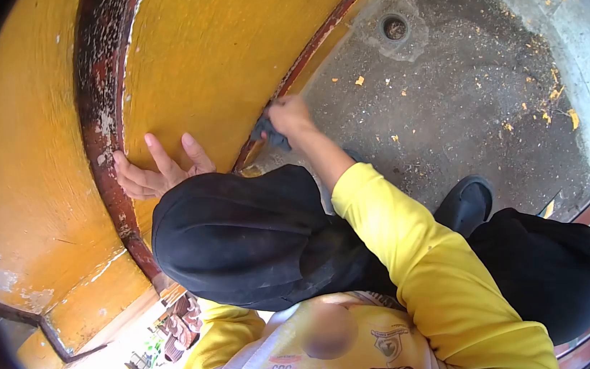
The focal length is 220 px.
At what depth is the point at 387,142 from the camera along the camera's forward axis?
0.427m

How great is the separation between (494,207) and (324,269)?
0.402 m

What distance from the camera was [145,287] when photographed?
0.305 meters

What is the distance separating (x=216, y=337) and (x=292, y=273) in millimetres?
192

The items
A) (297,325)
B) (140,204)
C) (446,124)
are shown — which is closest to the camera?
(297,325)

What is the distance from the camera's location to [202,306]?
1.068 feet

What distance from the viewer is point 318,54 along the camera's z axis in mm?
342

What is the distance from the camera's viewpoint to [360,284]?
0.993 ft

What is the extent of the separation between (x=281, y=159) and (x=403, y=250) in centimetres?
42.1

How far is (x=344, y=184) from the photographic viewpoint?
0.966 ft

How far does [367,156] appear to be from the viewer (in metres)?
0.464

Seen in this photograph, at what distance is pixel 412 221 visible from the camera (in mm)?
237

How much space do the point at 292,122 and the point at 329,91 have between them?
0.158 m

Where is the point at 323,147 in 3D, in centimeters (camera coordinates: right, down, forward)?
(4.2, -5.4, 31.9)

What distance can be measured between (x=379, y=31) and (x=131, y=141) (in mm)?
444

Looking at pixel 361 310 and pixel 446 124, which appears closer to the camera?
pixel 361 310

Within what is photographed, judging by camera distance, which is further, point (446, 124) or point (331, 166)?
point (446, 124)

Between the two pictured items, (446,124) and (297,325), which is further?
(446,124)

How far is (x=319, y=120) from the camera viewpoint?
482 mm

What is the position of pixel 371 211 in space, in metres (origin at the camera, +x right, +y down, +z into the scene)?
(0.096, 0.035, 0.265)

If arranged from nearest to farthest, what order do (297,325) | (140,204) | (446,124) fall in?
(297,325), (140,204), (446,124)

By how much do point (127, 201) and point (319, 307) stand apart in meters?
0.316

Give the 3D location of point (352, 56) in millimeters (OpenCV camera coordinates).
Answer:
(111, -254, 377)
